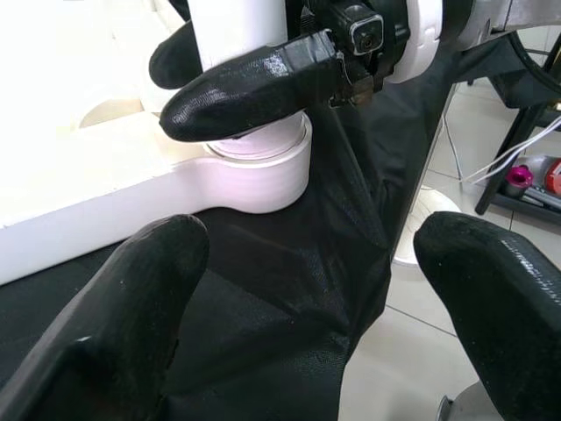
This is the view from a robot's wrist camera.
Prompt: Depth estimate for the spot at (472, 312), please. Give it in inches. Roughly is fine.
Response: around 3 inches

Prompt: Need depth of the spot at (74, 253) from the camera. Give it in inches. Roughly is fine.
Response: around 6 inches

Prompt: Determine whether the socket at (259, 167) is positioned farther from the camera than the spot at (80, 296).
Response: yes

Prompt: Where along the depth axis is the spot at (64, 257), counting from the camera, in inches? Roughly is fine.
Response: around 6 inches

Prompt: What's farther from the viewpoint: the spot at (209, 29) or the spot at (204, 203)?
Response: the spot at (204, 203)

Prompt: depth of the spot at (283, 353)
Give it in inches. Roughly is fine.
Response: around 5 inches

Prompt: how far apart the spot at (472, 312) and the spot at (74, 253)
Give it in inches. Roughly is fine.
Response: around 6 inches

